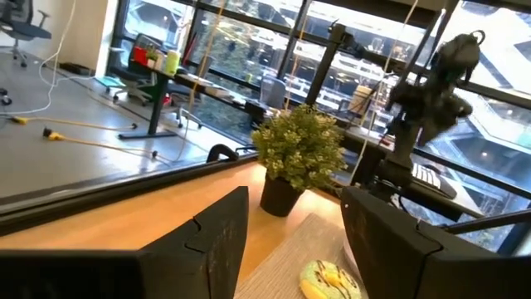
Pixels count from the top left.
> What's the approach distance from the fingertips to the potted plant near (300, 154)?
335mm ahead.
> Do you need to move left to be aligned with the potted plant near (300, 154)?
no
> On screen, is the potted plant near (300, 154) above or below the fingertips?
The potted plant near (300, 154) appears above the fingertips in the image.
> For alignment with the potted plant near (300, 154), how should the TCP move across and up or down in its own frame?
The gripper should go 44mm to the right and 105mm down.
